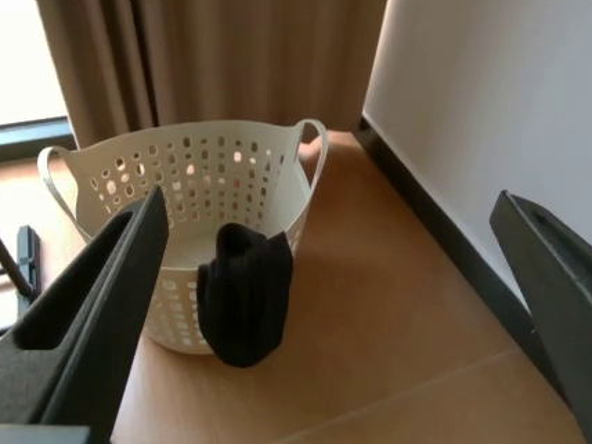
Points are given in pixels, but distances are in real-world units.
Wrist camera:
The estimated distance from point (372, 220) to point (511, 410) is 532 millimetres.
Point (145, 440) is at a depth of 745 millimetres.
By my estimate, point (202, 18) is 1000 millimetres from the camera.
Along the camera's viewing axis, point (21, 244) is 1018 millimetres out.
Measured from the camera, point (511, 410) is 781 millimetres away.
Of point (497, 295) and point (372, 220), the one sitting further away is point (372, 220).
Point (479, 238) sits 1009 millimetres from the camera.
